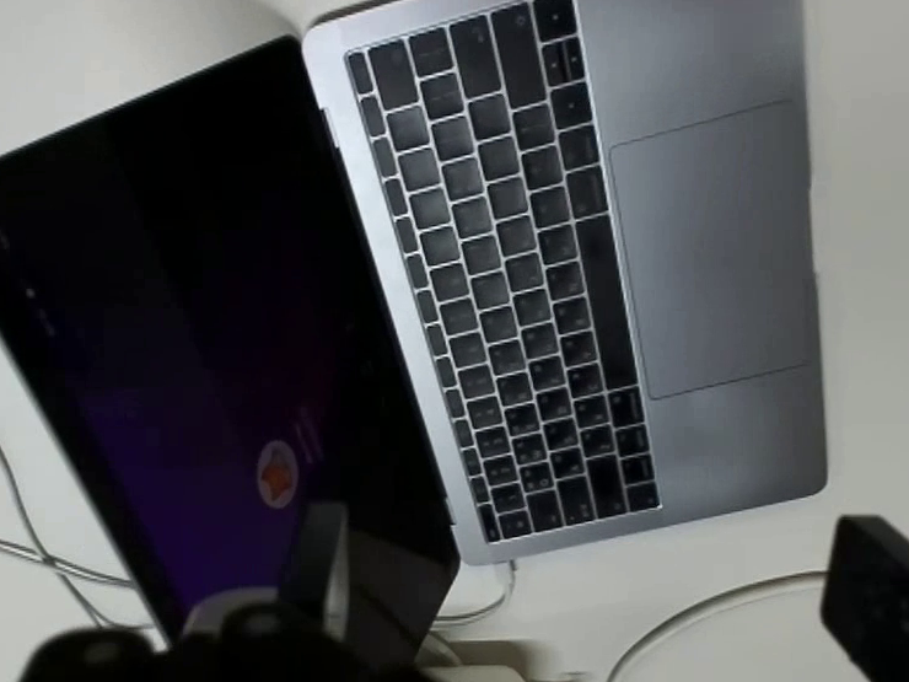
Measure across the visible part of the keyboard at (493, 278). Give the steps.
Physical size: about 10.3 cm
Opposite edges: (414, 298), (614, 248)
Size in pixels = sqrt((614 - 414)^2 + (298 - 248)^2) = 206 px
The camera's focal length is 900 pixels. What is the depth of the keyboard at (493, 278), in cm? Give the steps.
Depth = focal length * physical size / size in pixels = 900 * 10.3 / 206 = 45.0 cm
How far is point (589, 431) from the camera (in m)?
0.500
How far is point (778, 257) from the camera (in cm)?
45.3
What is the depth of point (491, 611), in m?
0.575
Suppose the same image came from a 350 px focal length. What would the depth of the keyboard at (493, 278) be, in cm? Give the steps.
Depth = focal length * physical size / size in pixels = 350 * 10.3 / 206 = 17.5 cm
